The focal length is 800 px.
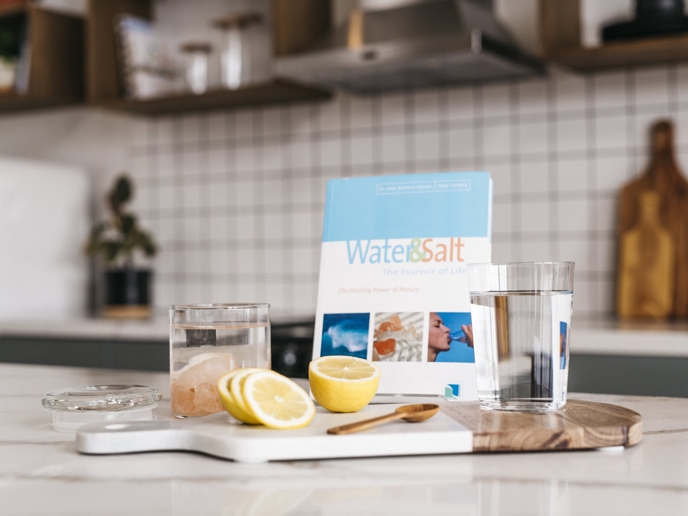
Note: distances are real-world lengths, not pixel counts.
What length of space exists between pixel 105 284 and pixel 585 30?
186 cm

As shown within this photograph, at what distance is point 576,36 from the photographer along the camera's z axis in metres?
2.32

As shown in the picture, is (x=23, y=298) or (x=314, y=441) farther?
(x=23, y=298)

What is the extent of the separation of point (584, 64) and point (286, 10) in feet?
3.04

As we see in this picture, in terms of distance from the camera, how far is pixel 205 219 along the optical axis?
3.02 meters

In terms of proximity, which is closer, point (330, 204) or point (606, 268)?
point (330, 204)

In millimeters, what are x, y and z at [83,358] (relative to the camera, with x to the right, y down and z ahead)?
(-826, 320, 2528)

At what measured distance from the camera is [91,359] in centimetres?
251

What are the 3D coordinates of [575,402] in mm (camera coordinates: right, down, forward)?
(249, 155, 855)

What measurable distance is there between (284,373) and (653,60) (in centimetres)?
135

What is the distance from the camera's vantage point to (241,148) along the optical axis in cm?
295

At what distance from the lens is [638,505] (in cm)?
55

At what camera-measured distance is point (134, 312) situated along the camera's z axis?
2880 mm

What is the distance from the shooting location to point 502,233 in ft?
8.29

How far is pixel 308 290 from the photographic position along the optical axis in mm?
2816

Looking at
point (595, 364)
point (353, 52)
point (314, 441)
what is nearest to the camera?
point (314, 441)

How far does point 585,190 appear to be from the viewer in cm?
241

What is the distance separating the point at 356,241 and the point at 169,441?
1.26ft

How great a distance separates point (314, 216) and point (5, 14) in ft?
4.63

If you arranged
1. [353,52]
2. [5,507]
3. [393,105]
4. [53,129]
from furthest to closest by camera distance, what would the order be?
[53,129]
[393,105]
[353,52]
[5,507]

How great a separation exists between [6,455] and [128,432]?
12 centimetres

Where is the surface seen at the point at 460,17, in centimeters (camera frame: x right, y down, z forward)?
(31, -63, 210)

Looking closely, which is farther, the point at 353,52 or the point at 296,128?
the point at 296,128
